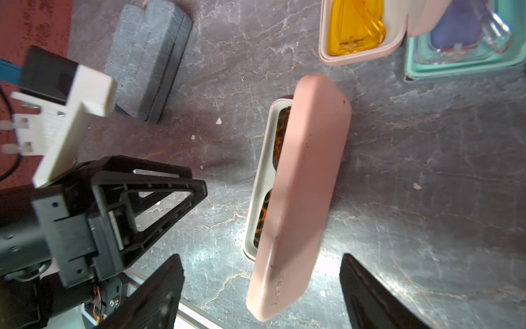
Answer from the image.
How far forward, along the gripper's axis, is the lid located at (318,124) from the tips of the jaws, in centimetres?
6.0cm in the pointing direction.
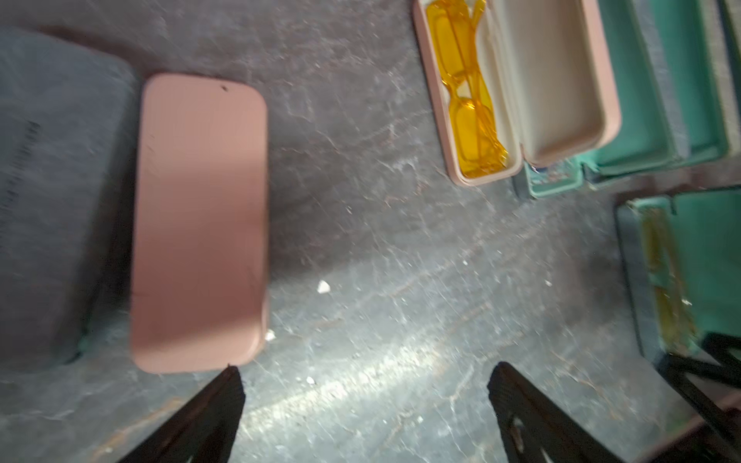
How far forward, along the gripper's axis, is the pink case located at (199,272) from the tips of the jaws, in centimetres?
6.1cm in the pointing direction.
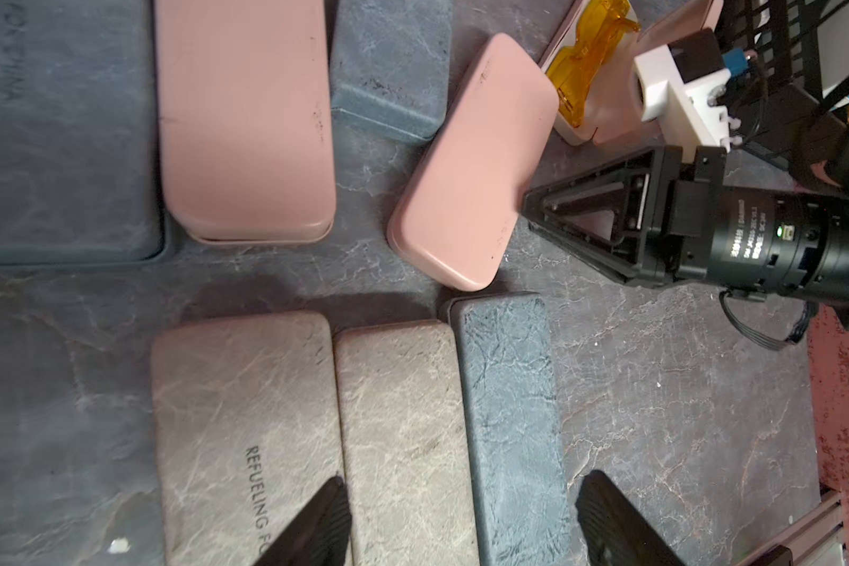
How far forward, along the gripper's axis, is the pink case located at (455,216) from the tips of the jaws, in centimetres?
14.4cm in the pointing direction.
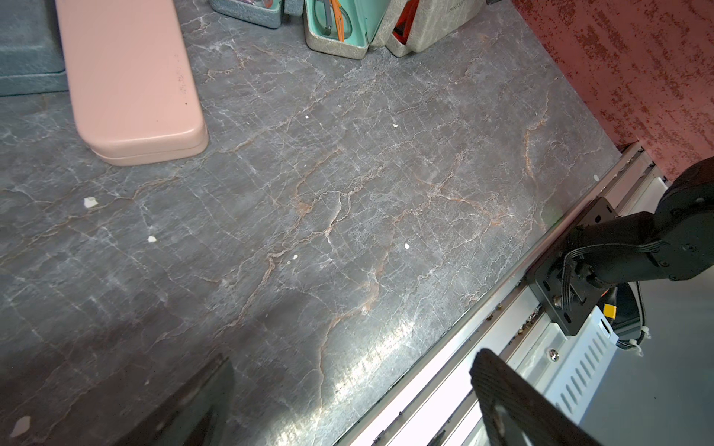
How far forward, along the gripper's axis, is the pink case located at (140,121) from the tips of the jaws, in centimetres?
10.9cm in the pointing direction.
